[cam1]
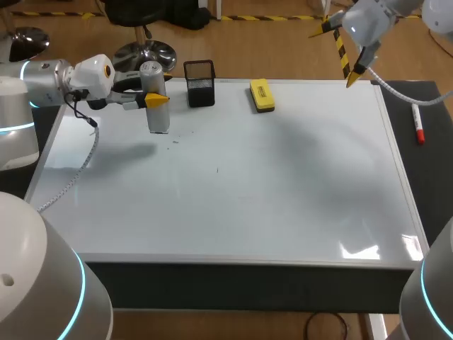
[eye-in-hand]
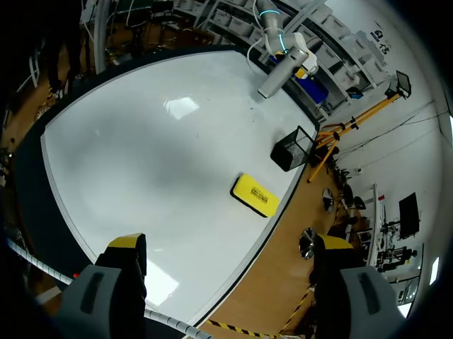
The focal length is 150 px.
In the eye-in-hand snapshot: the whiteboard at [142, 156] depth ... 252 mm
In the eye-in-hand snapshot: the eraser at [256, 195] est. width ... 54 mm
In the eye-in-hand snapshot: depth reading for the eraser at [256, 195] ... 307 mm
